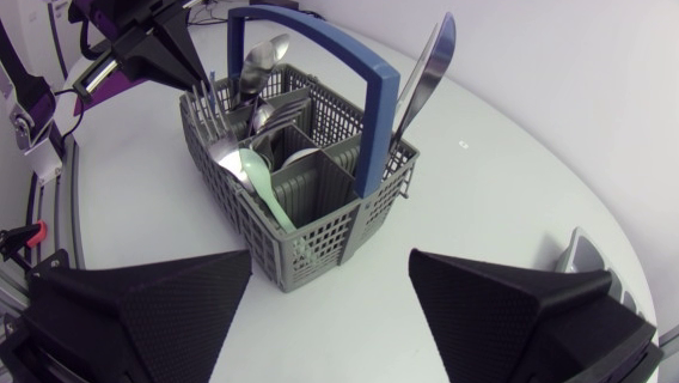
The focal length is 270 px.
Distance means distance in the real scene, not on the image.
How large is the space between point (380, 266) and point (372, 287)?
2.8 centimetres

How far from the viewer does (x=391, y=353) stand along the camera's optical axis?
22.6 centimetres

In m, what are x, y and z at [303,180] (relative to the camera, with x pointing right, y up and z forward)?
(-0.031, 0.010, 0.229)

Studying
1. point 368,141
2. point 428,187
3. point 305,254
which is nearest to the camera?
point 368,141

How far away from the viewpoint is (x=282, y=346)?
21.8 cm

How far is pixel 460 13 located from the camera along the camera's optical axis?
1.831ft

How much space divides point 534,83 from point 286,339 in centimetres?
73.0

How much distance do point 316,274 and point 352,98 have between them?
14.56 inches

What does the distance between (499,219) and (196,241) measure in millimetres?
409

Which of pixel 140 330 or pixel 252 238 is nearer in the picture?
pixel 140 330

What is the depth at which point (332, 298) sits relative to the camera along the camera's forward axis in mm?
257

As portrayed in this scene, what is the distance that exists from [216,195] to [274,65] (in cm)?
14.1

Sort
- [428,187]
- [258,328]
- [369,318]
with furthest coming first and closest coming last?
1. [428,187]
2. [369,318]
3. [258,328]

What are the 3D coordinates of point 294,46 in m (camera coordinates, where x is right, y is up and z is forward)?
(-0.124, 0.407, 0.678)

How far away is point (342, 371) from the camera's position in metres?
0.210

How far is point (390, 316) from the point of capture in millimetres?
251

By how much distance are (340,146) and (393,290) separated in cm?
15.8

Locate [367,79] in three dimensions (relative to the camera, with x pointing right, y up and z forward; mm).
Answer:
(15, 60, 137)

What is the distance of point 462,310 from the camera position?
6.7 centimetres

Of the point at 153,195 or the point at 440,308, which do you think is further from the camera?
the point at 153,195

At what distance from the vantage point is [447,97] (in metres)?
0.592

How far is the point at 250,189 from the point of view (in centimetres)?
18.7
